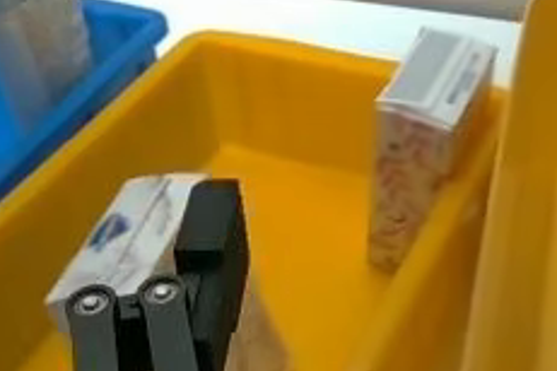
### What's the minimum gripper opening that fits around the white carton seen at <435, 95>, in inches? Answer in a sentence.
The width across the white carton seen at <435, 95> works out to 1.4 in.

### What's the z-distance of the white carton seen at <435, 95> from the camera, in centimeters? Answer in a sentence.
The white carton seen at <435, 95> lies at roughly 38.3 cm from the camera.

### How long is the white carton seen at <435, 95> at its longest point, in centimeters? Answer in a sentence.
At its longest, the white carton seen at <435, 95> measures roughly 9.5 cm.

